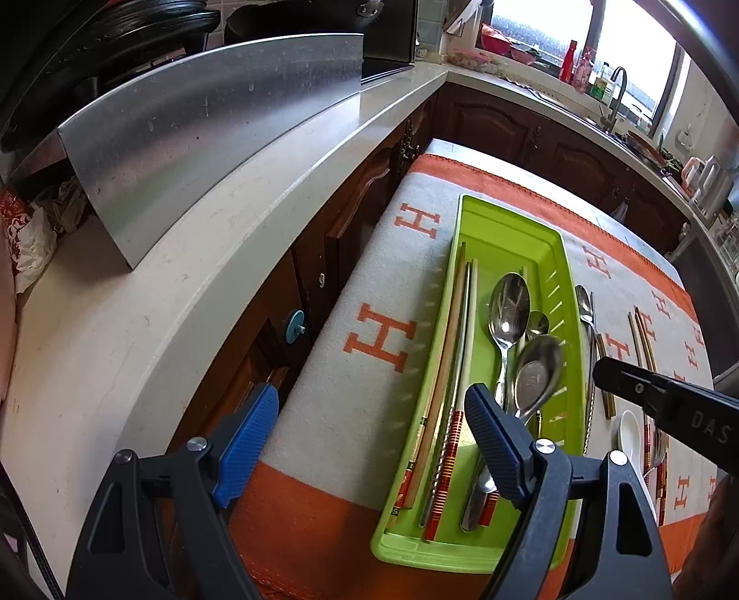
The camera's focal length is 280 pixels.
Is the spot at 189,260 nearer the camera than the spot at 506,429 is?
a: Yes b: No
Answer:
b
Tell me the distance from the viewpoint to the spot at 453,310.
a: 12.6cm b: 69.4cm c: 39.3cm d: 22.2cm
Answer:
d
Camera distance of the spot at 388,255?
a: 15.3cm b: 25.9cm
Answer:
b
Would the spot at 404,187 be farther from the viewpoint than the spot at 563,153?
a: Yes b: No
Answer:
b
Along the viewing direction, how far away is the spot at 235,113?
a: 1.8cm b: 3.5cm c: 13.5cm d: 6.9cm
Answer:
c
